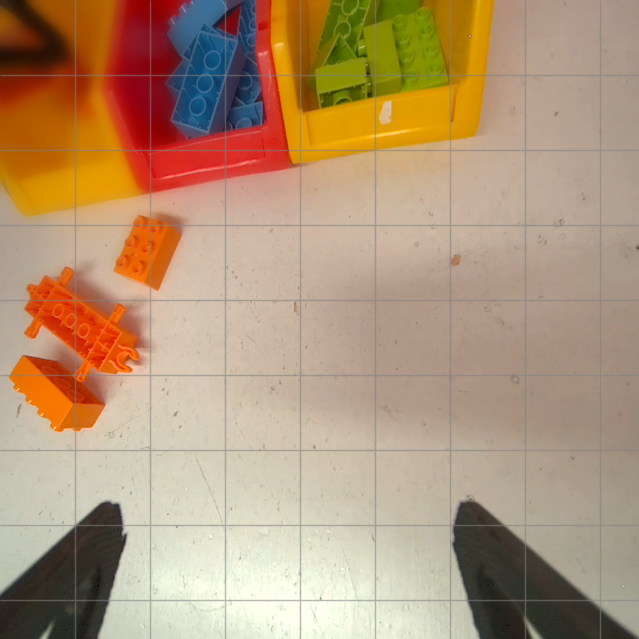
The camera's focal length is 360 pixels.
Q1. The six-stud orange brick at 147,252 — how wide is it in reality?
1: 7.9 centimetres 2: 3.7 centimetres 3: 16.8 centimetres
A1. 2

